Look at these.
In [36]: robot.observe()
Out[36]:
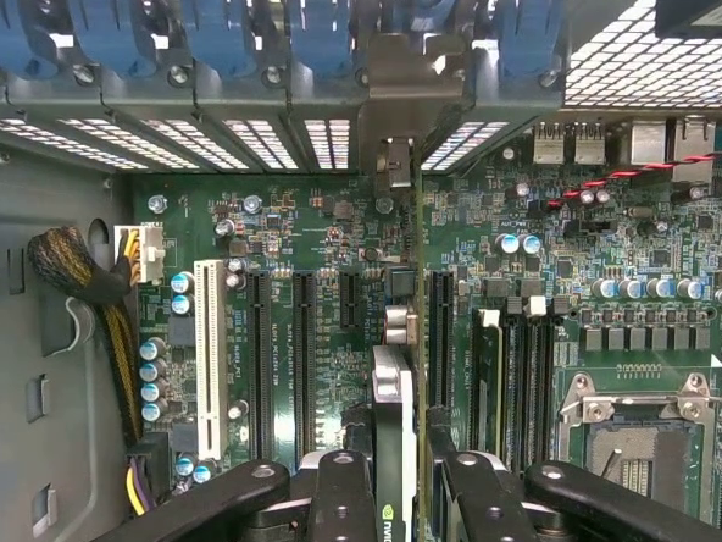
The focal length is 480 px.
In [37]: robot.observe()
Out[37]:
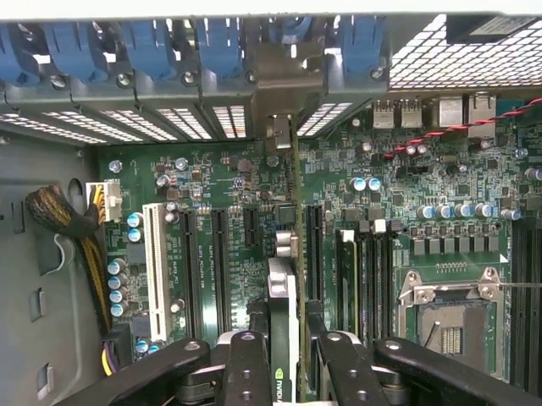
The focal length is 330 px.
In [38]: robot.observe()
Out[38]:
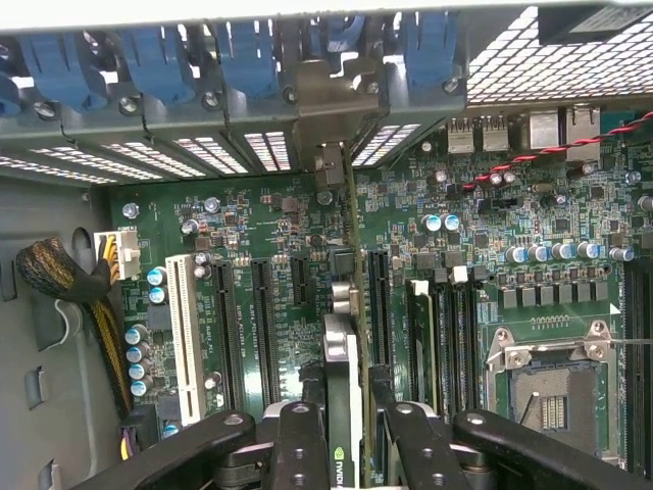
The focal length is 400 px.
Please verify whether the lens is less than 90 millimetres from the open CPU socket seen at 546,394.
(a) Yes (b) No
(b) No

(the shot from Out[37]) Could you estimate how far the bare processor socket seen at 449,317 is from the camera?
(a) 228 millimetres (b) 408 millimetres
(a) 228 millimetres

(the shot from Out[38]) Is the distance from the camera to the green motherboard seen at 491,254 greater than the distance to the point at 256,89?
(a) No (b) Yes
(b) Yes

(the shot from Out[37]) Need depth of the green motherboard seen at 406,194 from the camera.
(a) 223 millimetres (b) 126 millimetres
(a) 223 millimetres

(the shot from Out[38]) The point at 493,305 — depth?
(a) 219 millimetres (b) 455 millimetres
(a) 219 millimetres

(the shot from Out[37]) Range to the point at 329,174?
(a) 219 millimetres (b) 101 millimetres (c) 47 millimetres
(a) 219 millimetres

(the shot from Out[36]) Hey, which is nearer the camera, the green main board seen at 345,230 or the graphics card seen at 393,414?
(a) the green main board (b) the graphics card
(b) the graphics card

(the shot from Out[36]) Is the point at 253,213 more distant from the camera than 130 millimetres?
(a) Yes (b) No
(a) Yes

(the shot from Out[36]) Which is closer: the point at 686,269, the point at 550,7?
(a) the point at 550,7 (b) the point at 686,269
(a) the point at 550,7

